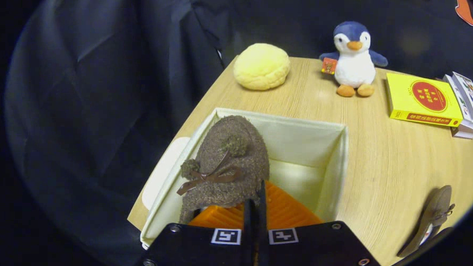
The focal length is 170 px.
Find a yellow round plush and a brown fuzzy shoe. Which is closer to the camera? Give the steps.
Yellow round plush: pixel (261, 67), depth ≈ 44.2 cm
Brown fuzzy shoe: pixel (230, 163), depth ≈ 12.4 cm
Comparison: 12.4 < 44.2
Closer to the camera: brown fuzzy shoe
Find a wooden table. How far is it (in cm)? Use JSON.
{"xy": [389, 179], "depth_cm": 26.4}
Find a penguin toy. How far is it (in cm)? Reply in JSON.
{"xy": [353, 60], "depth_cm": 38.3}
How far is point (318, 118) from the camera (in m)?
0.412
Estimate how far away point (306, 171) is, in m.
0.298
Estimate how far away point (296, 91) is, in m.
0.490
